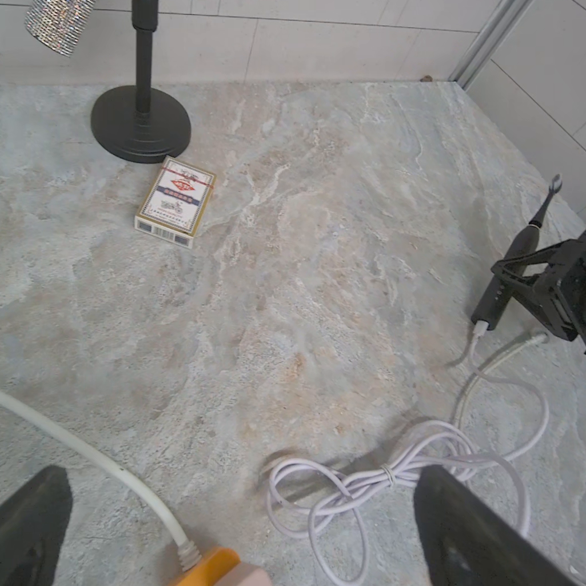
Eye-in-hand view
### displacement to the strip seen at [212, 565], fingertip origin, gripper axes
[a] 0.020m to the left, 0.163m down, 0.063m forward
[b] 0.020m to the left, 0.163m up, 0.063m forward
a

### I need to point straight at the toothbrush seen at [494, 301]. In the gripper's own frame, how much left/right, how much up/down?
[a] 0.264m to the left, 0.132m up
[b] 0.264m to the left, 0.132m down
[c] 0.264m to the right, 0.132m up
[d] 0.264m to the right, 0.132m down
d

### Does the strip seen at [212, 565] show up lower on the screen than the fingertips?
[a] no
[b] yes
b

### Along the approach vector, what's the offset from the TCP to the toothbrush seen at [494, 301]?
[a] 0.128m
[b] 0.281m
b

